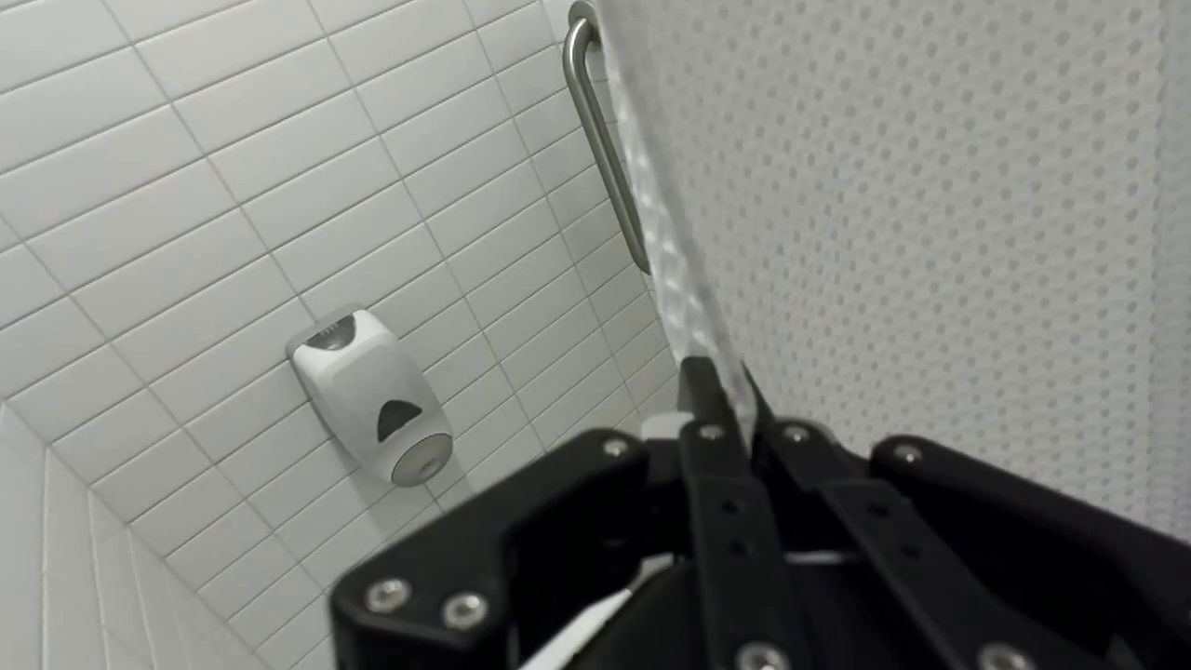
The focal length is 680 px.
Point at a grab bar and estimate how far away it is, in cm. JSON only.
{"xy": [605, 148], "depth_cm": 120.2}
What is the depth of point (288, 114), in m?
0.974
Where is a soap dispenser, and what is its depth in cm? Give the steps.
Pixel: (372, 399)
Opposite edges: (326, 325), (427, 480)
Size in pixels = sqrt((427 - 326)^2 + (480 - 325)^2) = 185 px
Actual size: about 30.9 cm
Depth = focal length * actual size / size in pixels = 680 * 30.9 / 185 = 113.6 cm
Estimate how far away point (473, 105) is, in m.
1.131
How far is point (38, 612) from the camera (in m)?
0.593
